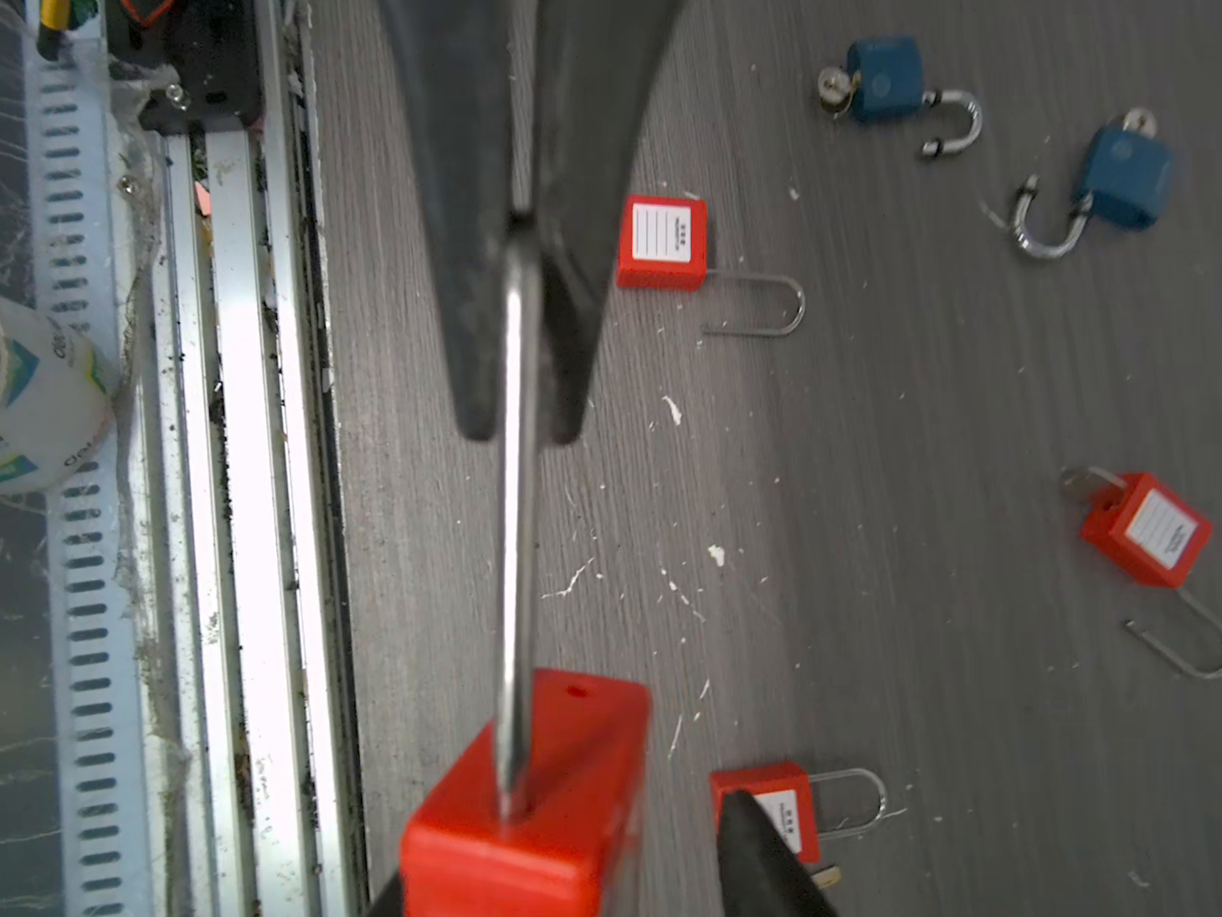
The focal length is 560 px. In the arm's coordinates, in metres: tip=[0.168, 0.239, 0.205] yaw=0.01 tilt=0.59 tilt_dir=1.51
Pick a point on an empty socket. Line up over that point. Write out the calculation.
Empty socket: at (577, 688)
Going straight down, the gripper lands at: (581, 650)
Offset right in the picture ≈ -0.004 m
Offset up in the picture ≈ 0.022 m (measured parallel to the ground, though from here the point appears below the landing spot)
Picture right, in the arm's axes = (cos(yaw), sin(yaw)) = (cos(0.01), sin(0.01)) = (1.000, 0.010)
Picture up, in the arm's axes = (-sin(yaw), cos(yaw)) = (-0.010, 1.000)
Move = offset right × picture right + offset up × picture up = -0.004 × (1.000, 0.010) + 0.022 × (-0.010, 1.000) = (-0.004, 0.022) m
New position = tip + move = (0.168, 0.239) + (-0.004, 0.022) = (0.164, 0.261) m
Length of the move = √((-0.004)² + 0.022²) = 0.022 m
Lined up before the move (within 0.02 m)? 0.022 ≥ 0.02, so no
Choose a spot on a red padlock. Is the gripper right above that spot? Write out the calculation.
Red padlock: at (530, 857)
Going straight down, the gripper lands at: (581, 650)
Offset right in the picture ≈ -0.009 m
Offset up in the picture ≈ 0.012 m (measured parallel to the ground, though from here the point appears below the landing spot)
Picture right, in the arm's axes = (cos(yaw), sin(yaw)) = (cos(0.01), sin(0.01)) = (1.000, 0.010)
Picture up, in the arm's axes = (-sin(yaw), cos(yaw)) = (-0.010, 1.000)
Move = offset right × picture right + offset up × picture up = -0.009 × (1.000, 0.010) + 0.012 × (-0.010, 1.000) = (-0.009, 0.012) m
New position = tip + move = (0.168, 0.239) + (-0.009, 0.012) = (0.159, 0.251) m
Length of the move = √((-0.009)² + 0.012²) = 0.015 m
Lined up (within 0.02 m)? 0.015 < 0.02, so yes
